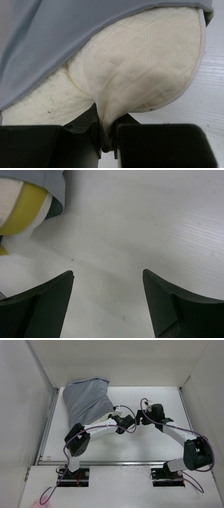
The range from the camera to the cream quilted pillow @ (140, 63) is 9.3 centimetres.
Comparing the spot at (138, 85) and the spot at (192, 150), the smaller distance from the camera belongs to the spot at (192, 150).
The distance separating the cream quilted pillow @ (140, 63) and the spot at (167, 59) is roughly 1.8 centimetres.
